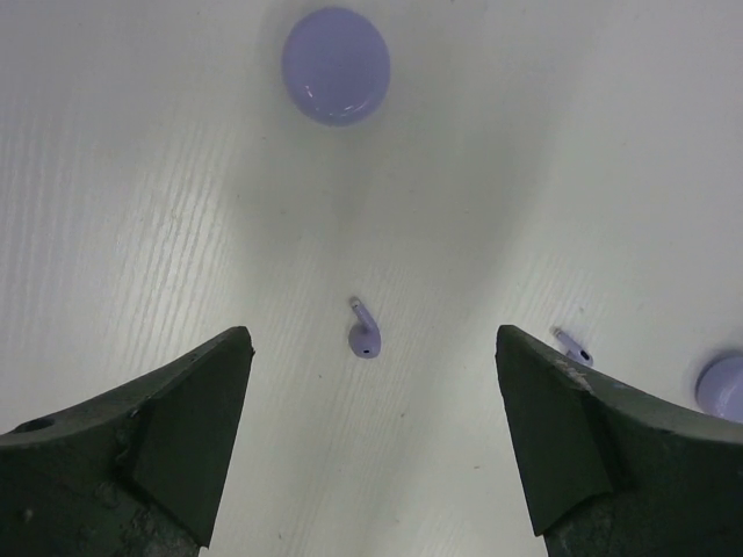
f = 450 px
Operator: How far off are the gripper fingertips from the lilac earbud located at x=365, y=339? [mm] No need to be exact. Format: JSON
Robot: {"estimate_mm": 101}
